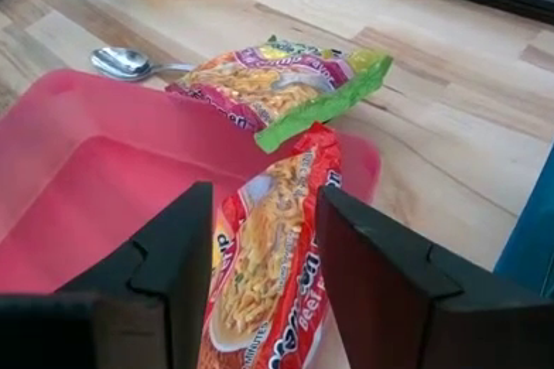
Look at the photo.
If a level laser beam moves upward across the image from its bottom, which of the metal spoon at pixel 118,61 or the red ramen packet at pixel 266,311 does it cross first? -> the red ramen packet
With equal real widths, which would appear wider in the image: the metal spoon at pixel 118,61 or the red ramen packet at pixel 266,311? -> the red ramen packet
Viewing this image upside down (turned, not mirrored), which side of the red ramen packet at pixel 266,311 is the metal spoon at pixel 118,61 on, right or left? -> right
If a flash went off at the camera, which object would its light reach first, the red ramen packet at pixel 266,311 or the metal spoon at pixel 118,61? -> the red ramen packet
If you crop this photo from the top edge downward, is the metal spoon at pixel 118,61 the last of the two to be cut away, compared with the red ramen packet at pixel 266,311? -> no
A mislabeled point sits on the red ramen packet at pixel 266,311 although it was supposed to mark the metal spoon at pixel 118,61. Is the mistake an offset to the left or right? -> right
